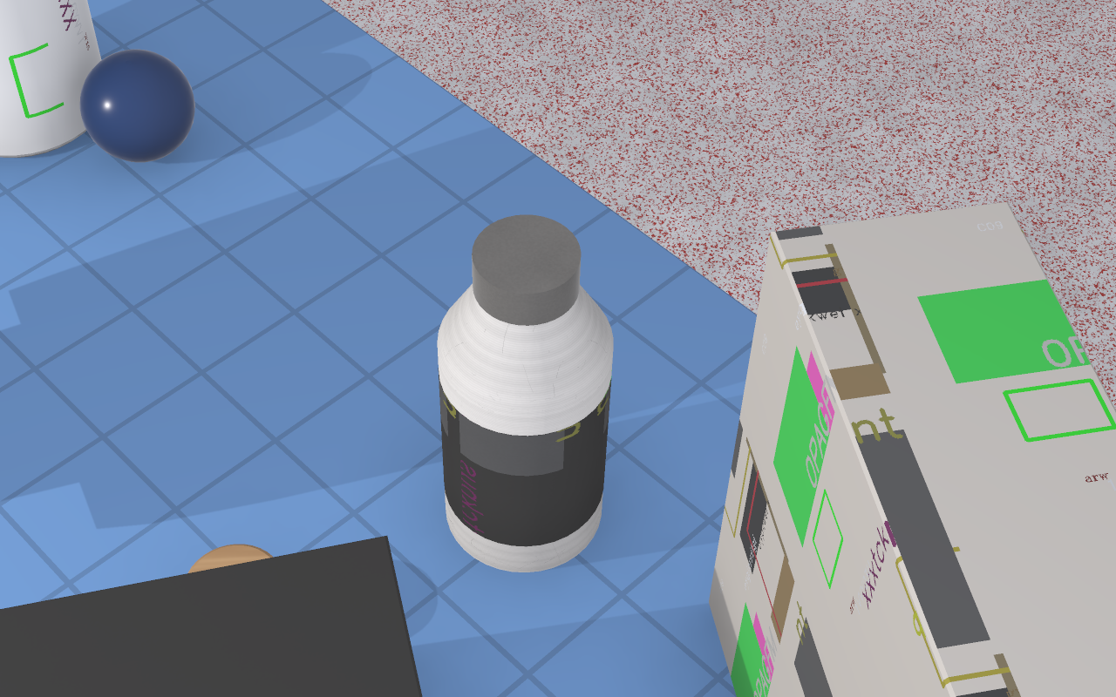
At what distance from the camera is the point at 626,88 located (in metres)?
1.79

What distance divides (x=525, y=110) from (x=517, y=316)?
1.33 m

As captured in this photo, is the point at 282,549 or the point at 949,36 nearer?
the point at 282,549

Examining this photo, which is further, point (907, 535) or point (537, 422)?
point (537, 422)

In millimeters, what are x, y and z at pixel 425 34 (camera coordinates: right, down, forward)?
(-144, -343, 1842)

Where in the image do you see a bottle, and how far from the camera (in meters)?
[524,400], 0.473 meters

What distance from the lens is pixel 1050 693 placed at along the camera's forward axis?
32.5cm

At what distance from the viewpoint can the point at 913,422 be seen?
36.7 centimetres

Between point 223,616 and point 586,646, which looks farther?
point 586,646

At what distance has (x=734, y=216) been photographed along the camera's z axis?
167.1 cm

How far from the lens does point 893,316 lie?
387 millimetres

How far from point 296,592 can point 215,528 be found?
0.10 metres

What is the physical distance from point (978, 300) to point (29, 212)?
15.29 inches

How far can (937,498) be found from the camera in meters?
0.35

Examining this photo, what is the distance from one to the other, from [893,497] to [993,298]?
6.5 centimetres

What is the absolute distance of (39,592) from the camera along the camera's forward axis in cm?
52.9

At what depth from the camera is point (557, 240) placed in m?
0.47

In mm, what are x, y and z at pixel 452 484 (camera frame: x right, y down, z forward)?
(-33, 42, 523)
